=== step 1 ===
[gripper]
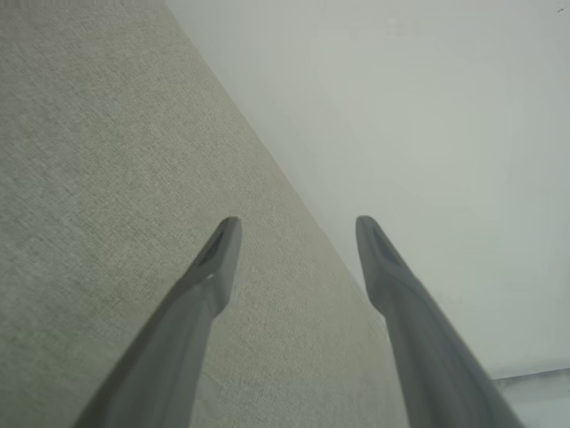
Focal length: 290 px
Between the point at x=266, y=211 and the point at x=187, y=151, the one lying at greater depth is the point at x=266, y=211.
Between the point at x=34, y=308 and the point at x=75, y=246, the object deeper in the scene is the point at x=75, y=246.
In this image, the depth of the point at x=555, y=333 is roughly 33.5 inches.
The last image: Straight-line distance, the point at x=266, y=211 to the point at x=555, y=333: 43.1 inches.
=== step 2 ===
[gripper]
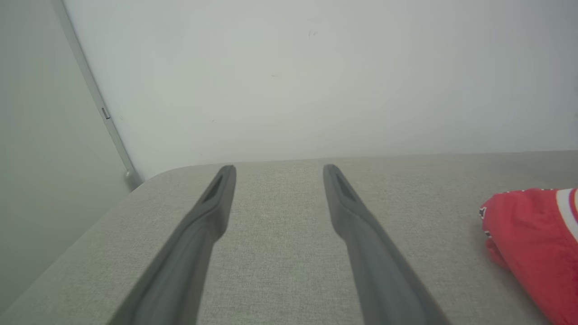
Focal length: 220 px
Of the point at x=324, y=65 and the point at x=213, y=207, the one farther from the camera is the point at x=324, y=65.
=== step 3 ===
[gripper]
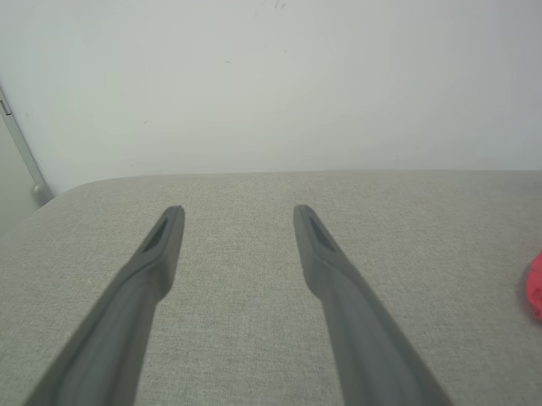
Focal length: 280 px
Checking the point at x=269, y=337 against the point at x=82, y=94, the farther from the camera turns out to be the point at x=82, y=94.
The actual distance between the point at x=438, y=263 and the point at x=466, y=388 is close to 4.4 inches.
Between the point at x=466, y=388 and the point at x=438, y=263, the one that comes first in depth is the point at x=466, y=388.
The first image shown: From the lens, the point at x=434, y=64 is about 19.8 inches away.
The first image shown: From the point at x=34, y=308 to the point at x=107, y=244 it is 1.9 inches.
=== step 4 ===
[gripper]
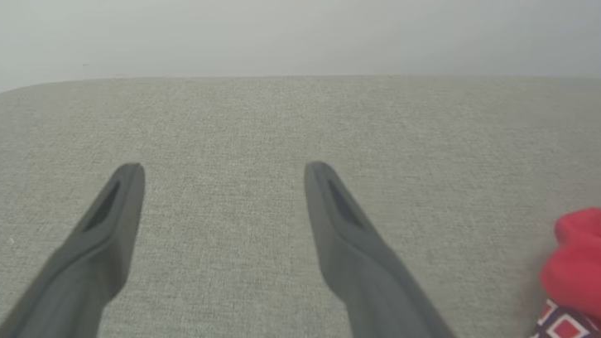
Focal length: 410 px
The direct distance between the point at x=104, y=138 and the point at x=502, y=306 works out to 11.5 inches.
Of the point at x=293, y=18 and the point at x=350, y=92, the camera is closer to the point at x=350, y=92.
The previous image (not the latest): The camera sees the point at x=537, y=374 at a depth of 7.4 inches.
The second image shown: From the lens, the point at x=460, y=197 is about 12.4 inches away.
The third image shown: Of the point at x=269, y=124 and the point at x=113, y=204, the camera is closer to the point at x=113, y=204.
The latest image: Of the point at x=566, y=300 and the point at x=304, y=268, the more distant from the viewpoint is the point at x=304, y=268.
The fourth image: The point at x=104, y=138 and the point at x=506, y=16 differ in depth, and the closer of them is the point at x=104, y=138.
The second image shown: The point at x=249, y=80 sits 24.3 inches from the camera.
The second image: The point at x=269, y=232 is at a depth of 11.5 inches.
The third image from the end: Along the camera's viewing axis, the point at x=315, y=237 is 10.9 inches out.
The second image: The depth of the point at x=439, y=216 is 11.2 inches.
